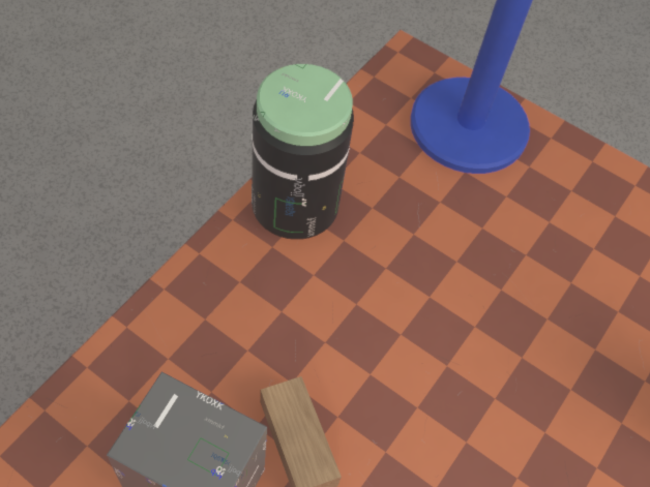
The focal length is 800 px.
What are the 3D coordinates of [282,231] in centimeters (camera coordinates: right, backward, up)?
(-3.7, -69.3, 1.1)

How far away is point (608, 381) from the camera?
2.172 feet

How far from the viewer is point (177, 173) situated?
167.8 centimetres

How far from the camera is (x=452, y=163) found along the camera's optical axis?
29.70 inches

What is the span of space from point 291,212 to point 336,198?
43 millimetres

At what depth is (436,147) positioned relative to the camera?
759 mm

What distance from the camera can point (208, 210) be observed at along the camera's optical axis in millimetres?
1636

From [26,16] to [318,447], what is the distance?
5.342ft

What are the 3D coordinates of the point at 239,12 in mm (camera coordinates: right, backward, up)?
(-208, -1945, 561)

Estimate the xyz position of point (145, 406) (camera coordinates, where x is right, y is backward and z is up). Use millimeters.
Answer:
(-116, -515, -105)

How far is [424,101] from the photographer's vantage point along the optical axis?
78.8 cm

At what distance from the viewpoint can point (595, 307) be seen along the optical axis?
2.289 ft

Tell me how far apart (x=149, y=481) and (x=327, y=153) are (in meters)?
0.267

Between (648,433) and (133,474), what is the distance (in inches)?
15.73

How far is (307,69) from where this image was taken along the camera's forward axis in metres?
0.619

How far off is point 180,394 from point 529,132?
1.447 feet

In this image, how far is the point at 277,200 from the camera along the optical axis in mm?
657
